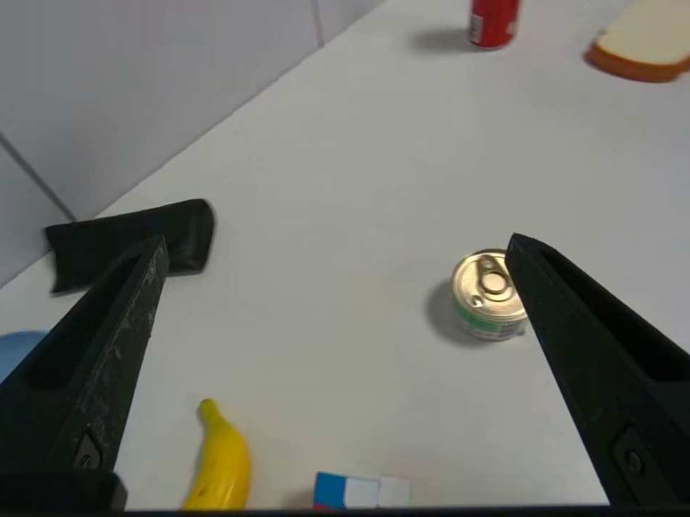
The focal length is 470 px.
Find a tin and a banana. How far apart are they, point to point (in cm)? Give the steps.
Tin: pixel (489, 304), depth ≈ 34.3 cm
Banana: pixel (223, 476), depth ≈ 31.0 cm
Offset in the image plane ≈ 22.2 cm
Depth offset = 34.3 - 31.0 = 3.3 cm
Total distance = sqrt(offset in the image plane^2 + depth offset^2) = sqrt(22.2^2 + 3.3^2) = 22.4 cm
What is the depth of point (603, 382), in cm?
8.4
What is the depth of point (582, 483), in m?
0.295
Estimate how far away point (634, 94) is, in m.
0.484
